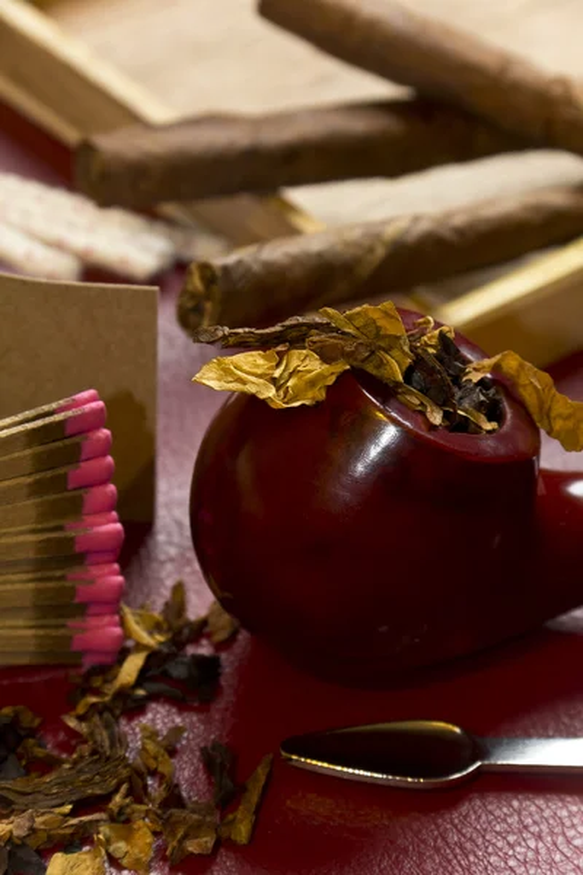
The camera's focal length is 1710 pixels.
(1) how wide would u say the cigar at column 277, row 152 is
Measure in cm.
Solution: Roughly 1.5cm.
(2) Before I go further, how long is the rolled cigar tip at column 198, row 298, in cm?
Solution: I'd say 1.4cm.
